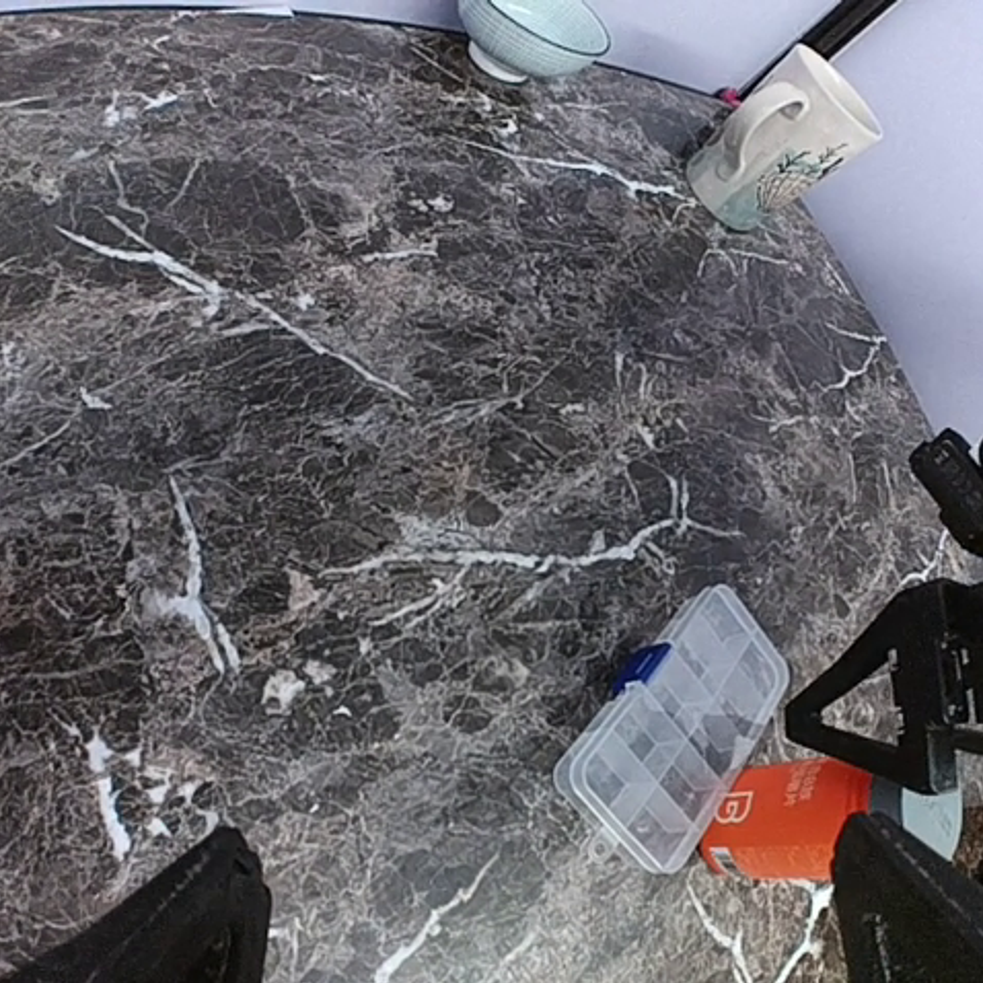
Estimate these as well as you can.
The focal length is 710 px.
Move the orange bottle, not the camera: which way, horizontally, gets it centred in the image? left
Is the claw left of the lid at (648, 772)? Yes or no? yes
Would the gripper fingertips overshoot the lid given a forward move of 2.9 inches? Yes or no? no
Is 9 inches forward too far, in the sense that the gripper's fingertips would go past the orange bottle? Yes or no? yes
